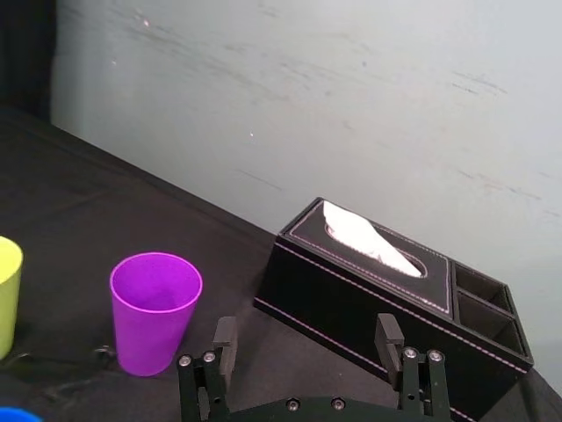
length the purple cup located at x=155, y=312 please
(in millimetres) 93
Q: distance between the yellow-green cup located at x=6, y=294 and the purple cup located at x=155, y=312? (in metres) 0.095
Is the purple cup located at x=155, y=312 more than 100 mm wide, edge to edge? no
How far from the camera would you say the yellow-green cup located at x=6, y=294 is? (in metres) 0.219
